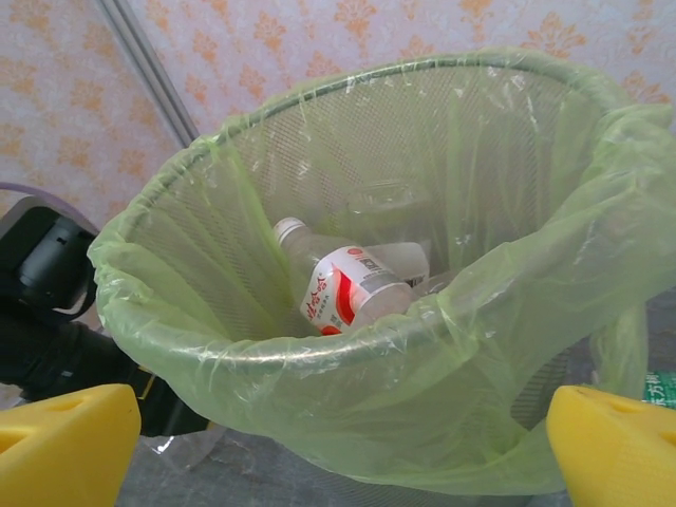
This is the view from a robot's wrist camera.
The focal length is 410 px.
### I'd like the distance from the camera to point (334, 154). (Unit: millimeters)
339 mm

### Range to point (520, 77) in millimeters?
242 mm

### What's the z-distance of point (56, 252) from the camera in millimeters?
282 mm

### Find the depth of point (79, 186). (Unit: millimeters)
678 mm

